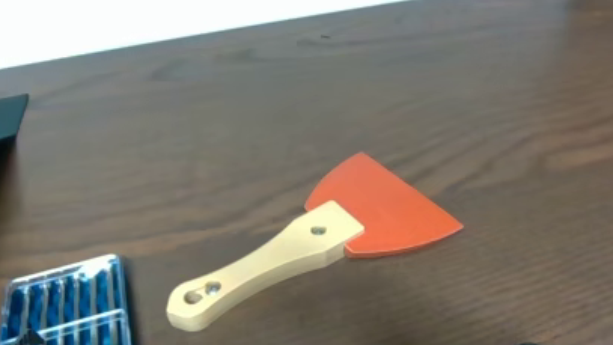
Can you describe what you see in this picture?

A scraper with a fan-shaped orange blade and a cream handle lies on a wood-grain table, with part of a clear and blue case holding metal rods at the lower left.

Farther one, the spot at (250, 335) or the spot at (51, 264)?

spot at (51, 264)

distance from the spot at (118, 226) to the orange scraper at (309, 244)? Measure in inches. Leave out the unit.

5.5

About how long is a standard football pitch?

About 105 metres

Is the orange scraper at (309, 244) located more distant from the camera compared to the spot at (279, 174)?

Nope.

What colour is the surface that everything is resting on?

The surface is dark brown.

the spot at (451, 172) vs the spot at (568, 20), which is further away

spot at (568, 20)

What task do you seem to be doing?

Possibly handling tools on a table

